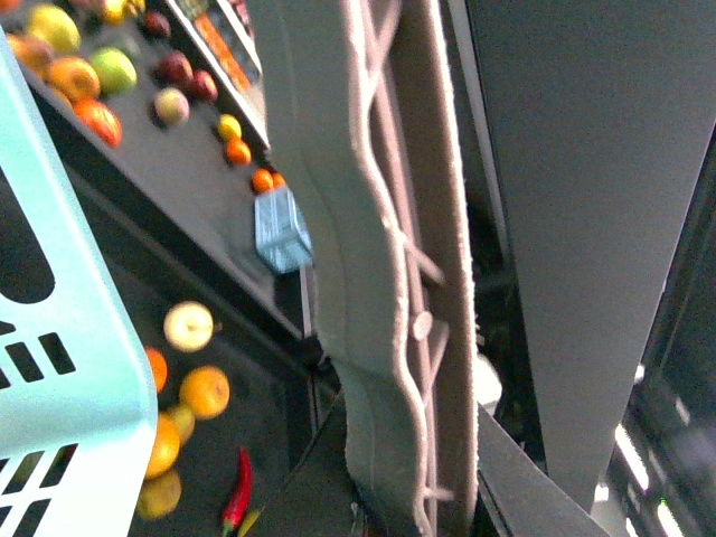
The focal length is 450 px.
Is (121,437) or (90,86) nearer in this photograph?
(121,437)

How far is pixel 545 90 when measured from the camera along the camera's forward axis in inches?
7.75

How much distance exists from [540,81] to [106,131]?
78.2 cm

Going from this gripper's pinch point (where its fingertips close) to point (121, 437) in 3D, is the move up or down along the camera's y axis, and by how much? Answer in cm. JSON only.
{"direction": "down", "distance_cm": 6.5}

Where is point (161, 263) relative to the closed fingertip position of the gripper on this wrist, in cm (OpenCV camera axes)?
(-34.0, -3.8, 65.0)

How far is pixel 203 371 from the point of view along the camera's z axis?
76.1 centimetres

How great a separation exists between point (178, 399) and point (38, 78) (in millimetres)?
539

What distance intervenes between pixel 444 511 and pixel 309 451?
0.073 feet

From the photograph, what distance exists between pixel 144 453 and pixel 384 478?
0.207 m

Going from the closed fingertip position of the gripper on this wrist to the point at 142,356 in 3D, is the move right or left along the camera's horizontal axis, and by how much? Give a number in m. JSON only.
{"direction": "left", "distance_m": 0.124}

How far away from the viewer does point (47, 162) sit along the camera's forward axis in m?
0.192

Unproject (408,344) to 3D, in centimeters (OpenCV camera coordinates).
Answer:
(0.7, 1.0, 6.1)

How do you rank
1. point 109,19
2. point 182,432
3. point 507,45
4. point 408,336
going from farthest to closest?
point 109,19 → point 182,432 → point 507,45 → point 408,336

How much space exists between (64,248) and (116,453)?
0.347ft

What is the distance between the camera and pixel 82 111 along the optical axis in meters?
0.742

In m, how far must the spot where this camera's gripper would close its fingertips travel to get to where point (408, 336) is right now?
0.042

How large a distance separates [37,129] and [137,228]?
22.37 inches

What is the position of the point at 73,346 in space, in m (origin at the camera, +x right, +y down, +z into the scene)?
(-0.147, 0.038, 0.228)

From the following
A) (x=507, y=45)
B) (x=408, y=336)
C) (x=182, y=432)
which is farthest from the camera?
(x=182, y=432)

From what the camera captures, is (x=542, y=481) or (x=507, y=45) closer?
(x=542, y=481)

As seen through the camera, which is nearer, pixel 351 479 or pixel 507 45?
pixel 351 479

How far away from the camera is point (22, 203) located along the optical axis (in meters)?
0.193

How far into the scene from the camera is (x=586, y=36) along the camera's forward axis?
177mm

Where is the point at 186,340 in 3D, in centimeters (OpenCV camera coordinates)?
(-29.3, 11.5, 76.1)

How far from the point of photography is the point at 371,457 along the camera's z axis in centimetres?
6.2

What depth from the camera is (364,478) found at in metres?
0.064

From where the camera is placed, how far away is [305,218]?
0.063 m
